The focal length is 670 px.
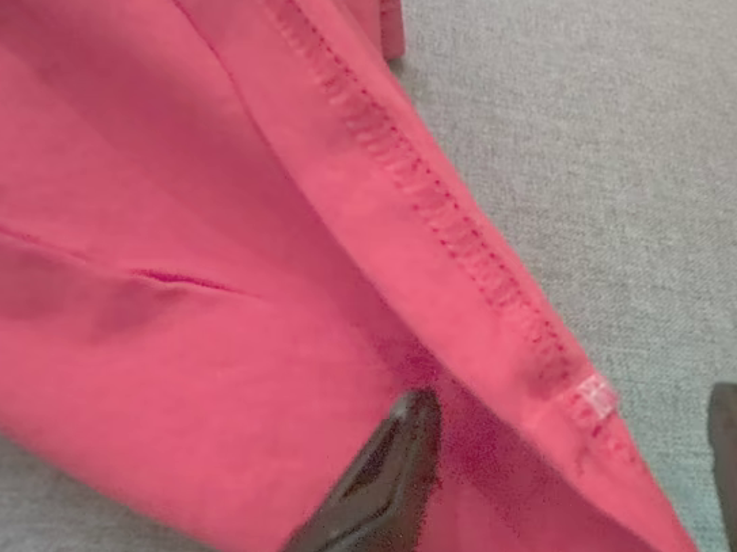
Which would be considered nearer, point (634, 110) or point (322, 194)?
point (322, 194)

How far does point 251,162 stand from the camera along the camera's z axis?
12.4 centimetres

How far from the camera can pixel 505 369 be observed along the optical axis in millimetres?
88

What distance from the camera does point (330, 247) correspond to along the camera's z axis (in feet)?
0.402

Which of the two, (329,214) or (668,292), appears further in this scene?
(668,292)

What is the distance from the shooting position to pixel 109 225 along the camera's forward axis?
0.131 meters

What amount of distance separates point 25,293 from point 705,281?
13.6cm

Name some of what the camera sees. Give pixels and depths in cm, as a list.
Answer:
- red hem (520,323): 9.3 cm

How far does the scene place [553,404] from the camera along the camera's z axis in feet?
0.285

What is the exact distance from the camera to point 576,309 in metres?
0.143

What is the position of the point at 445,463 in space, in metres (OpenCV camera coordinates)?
(0.012, 0.030, 0.106)

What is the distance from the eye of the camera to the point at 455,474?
10.4cm

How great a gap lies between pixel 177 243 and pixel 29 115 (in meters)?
0.038

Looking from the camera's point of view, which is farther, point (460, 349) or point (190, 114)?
point (190, 114)

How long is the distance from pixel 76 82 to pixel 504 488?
107mm

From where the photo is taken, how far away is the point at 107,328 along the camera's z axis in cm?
12.1

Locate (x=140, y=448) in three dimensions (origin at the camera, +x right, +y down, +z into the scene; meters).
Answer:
(-0.032, 0.025, 0.108)
